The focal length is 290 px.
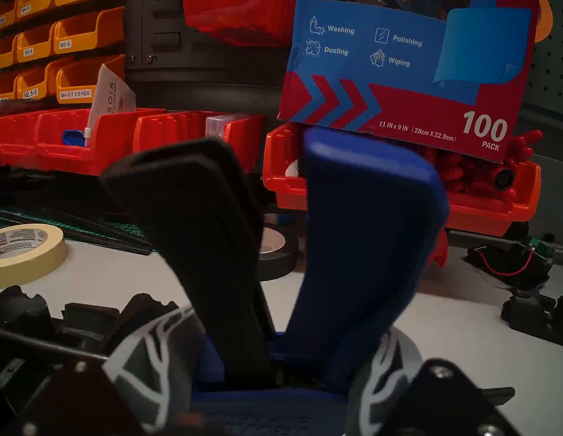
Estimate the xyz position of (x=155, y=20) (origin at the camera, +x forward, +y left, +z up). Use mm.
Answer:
(412, 191, 310)

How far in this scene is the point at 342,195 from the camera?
0.062m

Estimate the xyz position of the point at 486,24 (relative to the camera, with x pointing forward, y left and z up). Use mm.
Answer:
(180, -145, 137)

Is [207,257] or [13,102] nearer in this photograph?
[207,257]

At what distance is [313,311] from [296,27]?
20.4 centimetres

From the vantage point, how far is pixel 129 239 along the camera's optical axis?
344 mm

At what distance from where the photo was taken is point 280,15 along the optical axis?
0.996 feet

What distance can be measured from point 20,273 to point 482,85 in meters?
0.429

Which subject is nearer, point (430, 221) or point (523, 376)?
point (430, 221)

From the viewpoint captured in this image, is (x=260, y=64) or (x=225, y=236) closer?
(x=225, y=236)

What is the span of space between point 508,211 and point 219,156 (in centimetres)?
27.3

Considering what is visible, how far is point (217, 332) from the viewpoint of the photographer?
3.14 inches

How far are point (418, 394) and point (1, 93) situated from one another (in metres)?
0.705

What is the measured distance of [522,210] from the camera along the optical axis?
0.764 ft

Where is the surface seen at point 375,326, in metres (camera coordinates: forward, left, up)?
(0.082, -0.027, -0.031)

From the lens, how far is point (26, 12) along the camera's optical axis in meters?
0.357

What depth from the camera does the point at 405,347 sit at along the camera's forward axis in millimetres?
90

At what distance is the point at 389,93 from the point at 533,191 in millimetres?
153

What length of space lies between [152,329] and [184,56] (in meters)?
0.456

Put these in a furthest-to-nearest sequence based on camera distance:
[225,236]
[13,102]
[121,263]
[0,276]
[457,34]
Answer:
[13,102] > [121,263] > [0,276] > [457,34] > [225,236]

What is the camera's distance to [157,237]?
2.47 inches

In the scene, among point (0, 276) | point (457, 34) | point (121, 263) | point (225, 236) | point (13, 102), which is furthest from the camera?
point (13, 102)

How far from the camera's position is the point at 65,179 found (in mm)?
526
